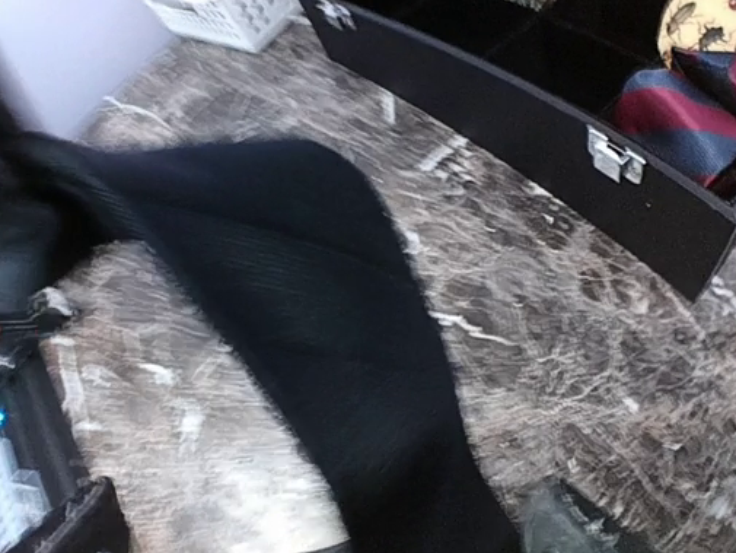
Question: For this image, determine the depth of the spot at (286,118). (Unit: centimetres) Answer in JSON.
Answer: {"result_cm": 39.2}

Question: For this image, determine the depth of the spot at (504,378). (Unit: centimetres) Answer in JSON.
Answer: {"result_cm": 24.2}

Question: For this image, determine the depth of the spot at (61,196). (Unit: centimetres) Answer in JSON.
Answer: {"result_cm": 6.9}

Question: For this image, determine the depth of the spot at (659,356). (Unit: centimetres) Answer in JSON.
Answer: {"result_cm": 22.0}

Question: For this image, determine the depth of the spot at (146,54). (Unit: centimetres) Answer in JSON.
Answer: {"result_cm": 56.4}

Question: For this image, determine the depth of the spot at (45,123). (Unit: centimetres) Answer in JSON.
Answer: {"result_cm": 52.0}

